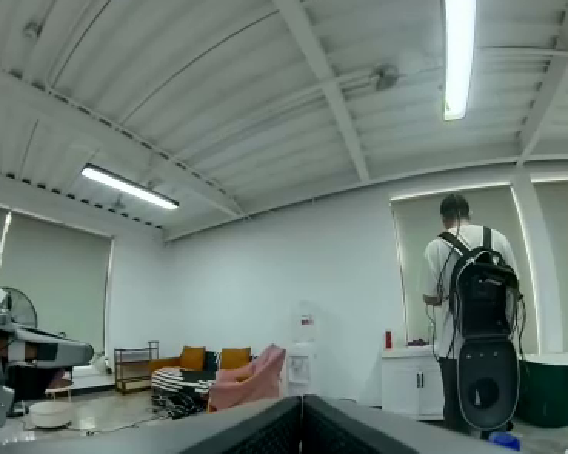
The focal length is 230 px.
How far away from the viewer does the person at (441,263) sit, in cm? About 112.6 cm from the camera.
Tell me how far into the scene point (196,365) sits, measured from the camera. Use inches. Roughly 114.0 in.
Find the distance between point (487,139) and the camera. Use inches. Point (487,139) sits about 80.1 in away.
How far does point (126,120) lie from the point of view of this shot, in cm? That's 193.1 cm.
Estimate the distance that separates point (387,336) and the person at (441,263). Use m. It comes to 1.273 m.
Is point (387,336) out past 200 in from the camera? no
